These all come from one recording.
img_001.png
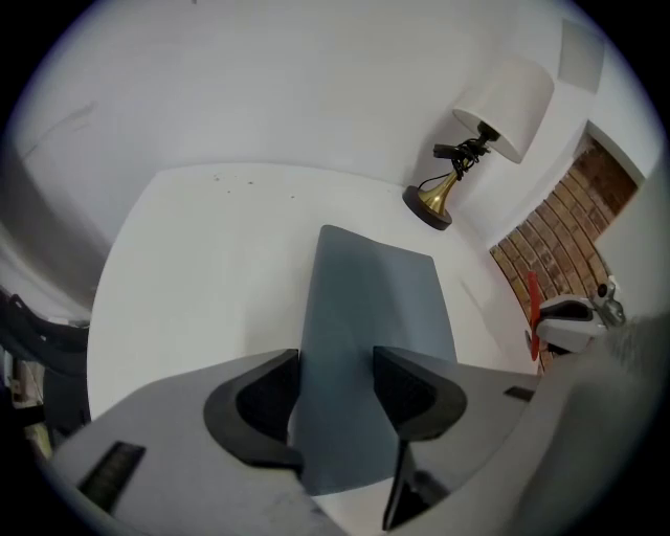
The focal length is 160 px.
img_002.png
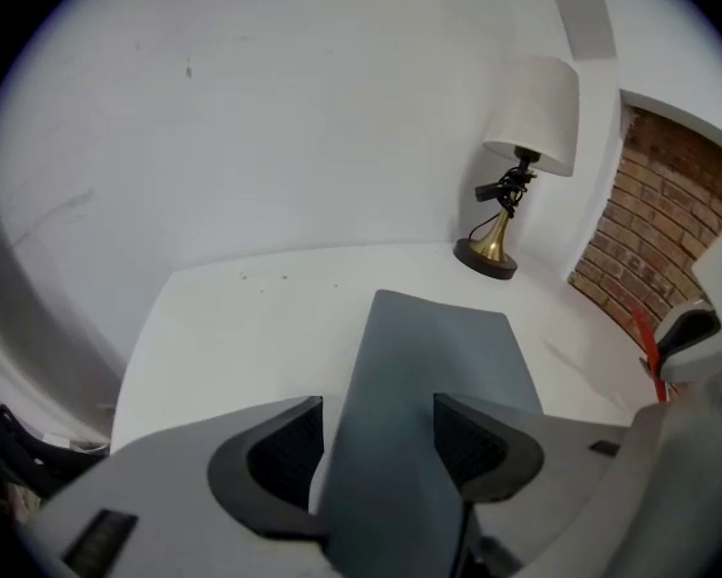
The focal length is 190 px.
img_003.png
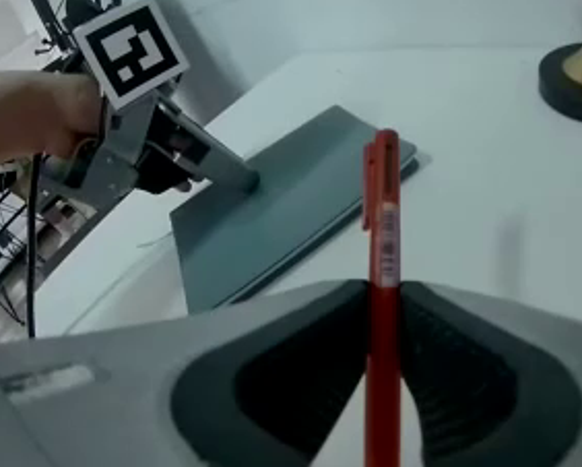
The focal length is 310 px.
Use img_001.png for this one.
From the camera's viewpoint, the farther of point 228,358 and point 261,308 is point 261,308.
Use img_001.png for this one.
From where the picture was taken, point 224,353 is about 8.7 centimetres away.
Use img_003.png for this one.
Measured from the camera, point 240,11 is 60.4 centimetres away.
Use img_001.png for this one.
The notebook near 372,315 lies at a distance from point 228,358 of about 11.1 centimetres.
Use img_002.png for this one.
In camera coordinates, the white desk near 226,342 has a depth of 15.3 centimetres.
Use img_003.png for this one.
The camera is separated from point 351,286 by 10.8 centimetres.
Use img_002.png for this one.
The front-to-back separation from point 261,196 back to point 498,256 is 6.0 centimetres.
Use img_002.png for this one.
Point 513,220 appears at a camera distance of 45.8 centimetres.
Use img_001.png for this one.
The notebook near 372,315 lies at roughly 12.4 centimetres from the camera.
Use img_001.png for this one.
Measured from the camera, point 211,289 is 10.7 centimetres away.
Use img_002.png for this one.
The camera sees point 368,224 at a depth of 32.5 centimetres.
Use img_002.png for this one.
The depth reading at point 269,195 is 24.8 centimetres.
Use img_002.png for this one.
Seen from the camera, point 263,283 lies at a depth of 22.5 centimetres.
